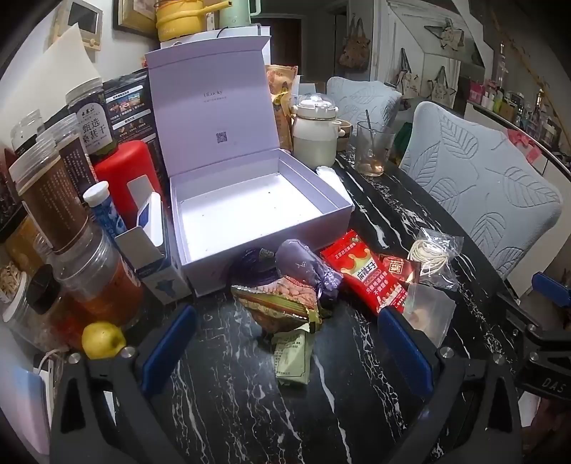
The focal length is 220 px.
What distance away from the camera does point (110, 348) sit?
0.497 feet

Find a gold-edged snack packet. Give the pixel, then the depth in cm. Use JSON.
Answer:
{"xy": [282, 303], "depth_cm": 16.6}

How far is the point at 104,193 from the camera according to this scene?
16.6 centimetres

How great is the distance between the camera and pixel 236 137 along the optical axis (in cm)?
36.5

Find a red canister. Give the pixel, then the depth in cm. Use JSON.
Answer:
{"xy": [125, 175], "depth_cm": 21.6}

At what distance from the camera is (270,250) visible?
253 mm

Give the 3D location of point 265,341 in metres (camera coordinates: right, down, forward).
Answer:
(-0.020, 0.103, 0.210)

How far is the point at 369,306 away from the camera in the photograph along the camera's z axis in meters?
0.214

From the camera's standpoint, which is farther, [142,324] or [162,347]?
[142,324]

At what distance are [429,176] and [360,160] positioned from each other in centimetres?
20.2

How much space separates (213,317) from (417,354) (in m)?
0.213

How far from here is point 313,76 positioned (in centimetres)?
277.0

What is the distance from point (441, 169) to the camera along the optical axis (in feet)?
1.349

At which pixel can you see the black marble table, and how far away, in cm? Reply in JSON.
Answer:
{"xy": [232, 393], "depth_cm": 16.9}

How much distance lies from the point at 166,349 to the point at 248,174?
384 mm

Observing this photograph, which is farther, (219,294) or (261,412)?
(219,294)

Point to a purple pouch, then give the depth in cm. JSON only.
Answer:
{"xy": [303, 266], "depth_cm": 21.0}

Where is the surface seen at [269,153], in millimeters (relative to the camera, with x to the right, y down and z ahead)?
(-29, -173, 407)

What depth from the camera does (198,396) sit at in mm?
163

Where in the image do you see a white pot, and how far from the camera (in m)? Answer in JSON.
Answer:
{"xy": [314, 136], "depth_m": 0.388}

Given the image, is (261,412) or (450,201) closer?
(261,412)

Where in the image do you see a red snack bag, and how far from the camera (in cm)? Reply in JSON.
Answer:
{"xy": [368, 275], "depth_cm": 23.0}

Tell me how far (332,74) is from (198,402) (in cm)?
346.8
